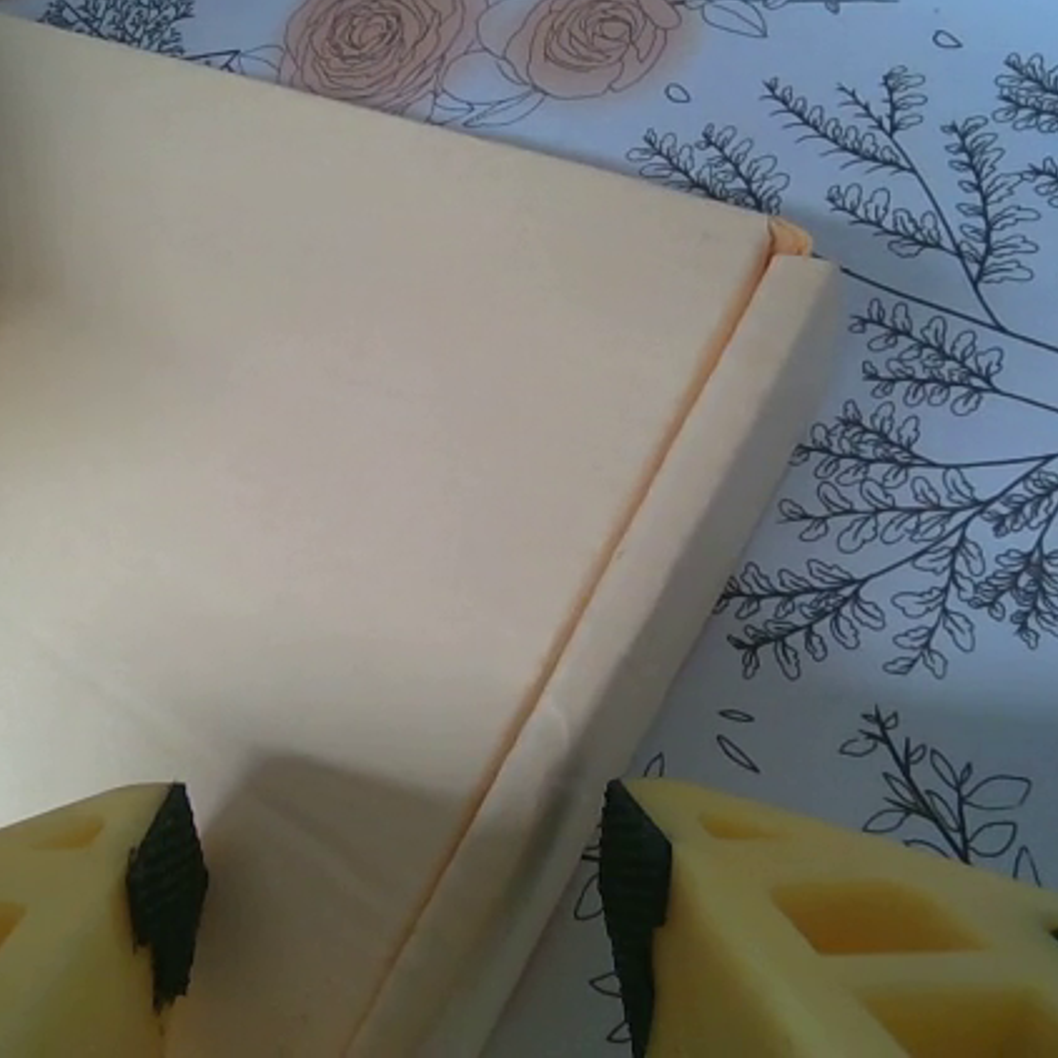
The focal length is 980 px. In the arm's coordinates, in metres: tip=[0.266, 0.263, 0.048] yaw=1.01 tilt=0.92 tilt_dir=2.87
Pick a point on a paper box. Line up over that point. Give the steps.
Paper box: pixel (327, 480)
Going straight down, the gripper lands at: (401, 828)
Gap right in the image ≈ -0.006 m
Gap up in the image ≈ 0.036 m
Image right, in the arm's axes = (cos(yaw), sin(yaw)) = (cos(1.01), sin(1.01)) = (0.532, 0.847)
Image up, in the arm's axes = (-sin(yaw), cos(yaw)) = (-0.847, 0.532)
Move = gap right · image right + gap up · image up = -0.006 · (0.532, 0.847) + 0.036 · (-0.847, 0.532) = (-0.034, 0.014) m
New position = tip + move = (0.266, 0.263) + (-0.034, 0.014) = (0.232, 0.277) m
Distance to move = √((-0.034)² + 0.014²) = 0.037 m
Lined up before moving (within 0.02 m)? 0.037 ≥ 0.02, so no
